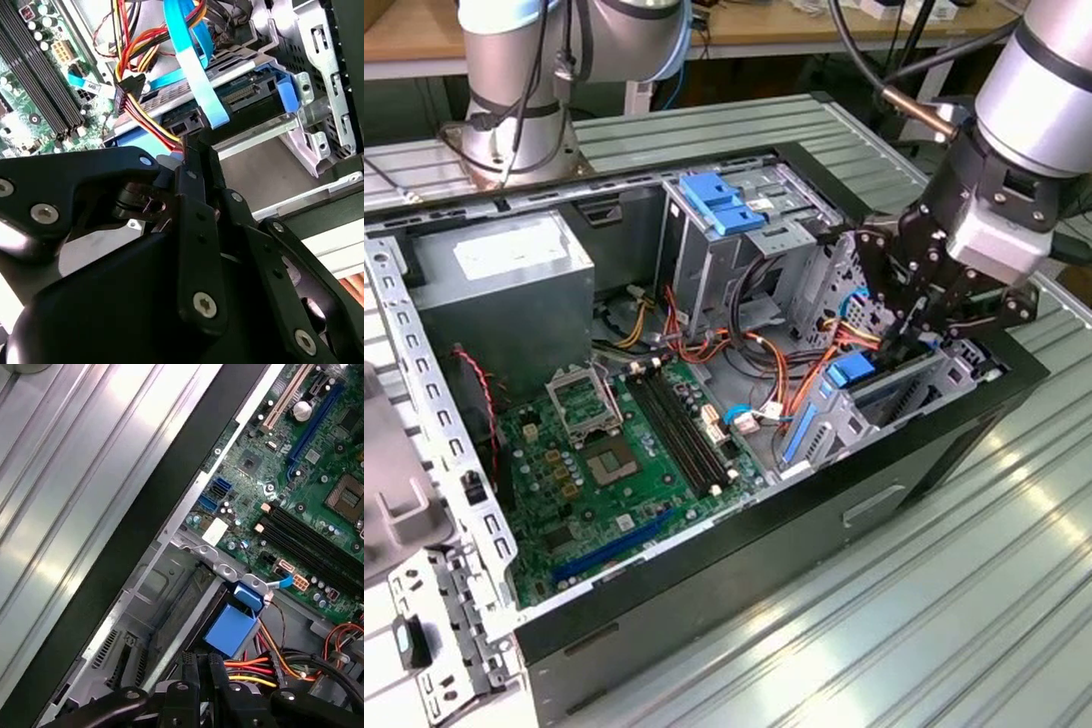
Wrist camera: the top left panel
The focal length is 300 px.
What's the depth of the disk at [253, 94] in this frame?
around 16.6 cm
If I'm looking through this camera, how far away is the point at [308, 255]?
around 11.3 cm
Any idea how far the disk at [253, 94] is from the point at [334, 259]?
around 35.1 cm
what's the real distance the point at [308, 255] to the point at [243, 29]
around 20.4 cm
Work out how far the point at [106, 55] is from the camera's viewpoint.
around 28.0 cm
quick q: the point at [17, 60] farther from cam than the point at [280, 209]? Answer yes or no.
yes
